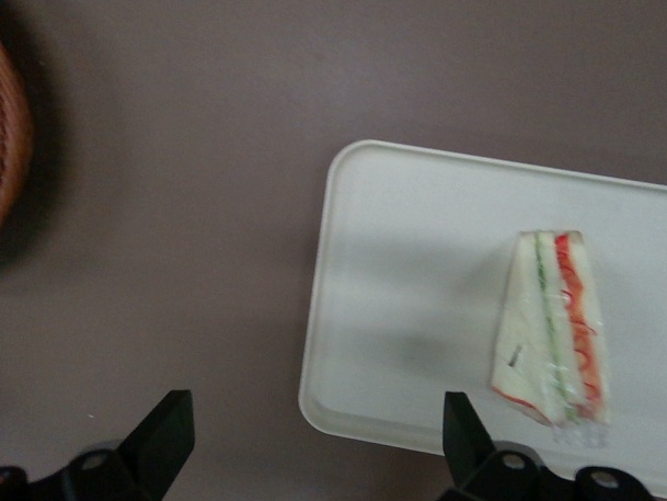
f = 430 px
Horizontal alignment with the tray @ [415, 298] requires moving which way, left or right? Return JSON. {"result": "right"}
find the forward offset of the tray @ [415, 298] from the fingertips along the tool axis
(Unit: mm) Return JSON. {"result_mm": 205}
